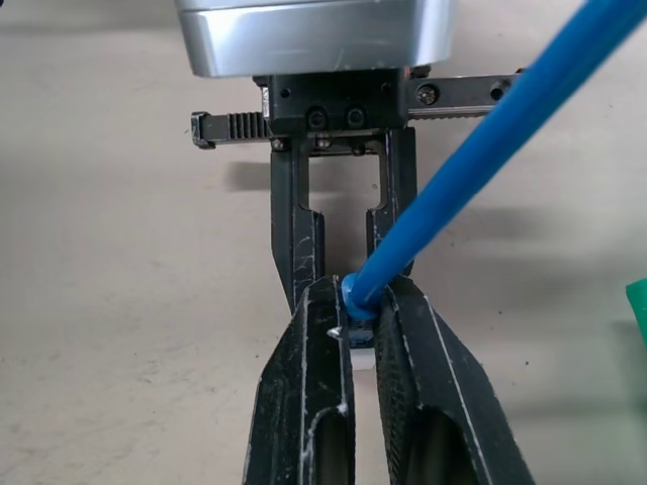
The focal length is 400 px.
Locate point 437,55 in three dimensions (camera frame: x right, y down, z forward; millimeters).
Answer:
(20, -32, 67)

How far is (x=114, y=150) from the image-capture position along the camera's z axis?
0.16 metres

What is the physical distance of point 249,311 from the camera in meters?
0.14

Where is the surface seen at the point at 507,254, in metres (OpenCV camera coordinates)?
(0.069, 0.004, 0.145)

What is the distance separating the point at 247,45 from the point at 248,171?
0.310 feet

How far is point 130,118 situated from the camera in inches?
6.64

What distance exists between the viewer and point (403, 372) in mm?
64

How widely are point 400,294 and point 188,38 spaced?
61 millimetres

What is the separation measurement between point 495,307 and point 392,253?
0.09 meters

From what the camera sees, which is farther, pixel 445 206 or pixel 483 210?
pixel 483 210

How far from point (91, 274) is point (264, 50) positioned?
11.7 centimetres

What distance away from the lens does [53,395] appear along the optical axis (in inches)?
5.20

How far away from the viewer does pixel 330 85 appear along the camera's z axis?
10.7 centimetres

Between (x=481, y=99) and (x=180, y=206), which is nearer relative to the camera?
(x=481, y=99)

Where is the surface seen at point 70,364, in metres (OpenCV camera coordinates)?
(-0.085, 0.042, 0.136)

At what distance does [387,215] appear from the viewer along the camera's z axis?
0.12m

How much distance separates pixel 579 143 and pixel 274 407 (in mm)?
163

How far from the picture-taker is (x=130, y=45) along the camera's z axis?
18.3cm

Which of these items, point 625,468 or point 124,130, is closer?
point 625,468

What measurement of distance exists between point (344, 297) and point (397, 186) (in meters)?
0.06

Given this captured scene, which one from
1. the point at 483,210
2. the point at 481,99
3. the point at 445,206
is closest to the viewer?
the point at 445,206

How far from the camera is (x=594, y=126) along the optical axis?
162 mm

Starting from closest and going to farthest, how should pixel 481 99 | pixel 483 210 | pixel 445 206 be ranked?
pixel 445 206
pixel 481 99
pixel 483 210
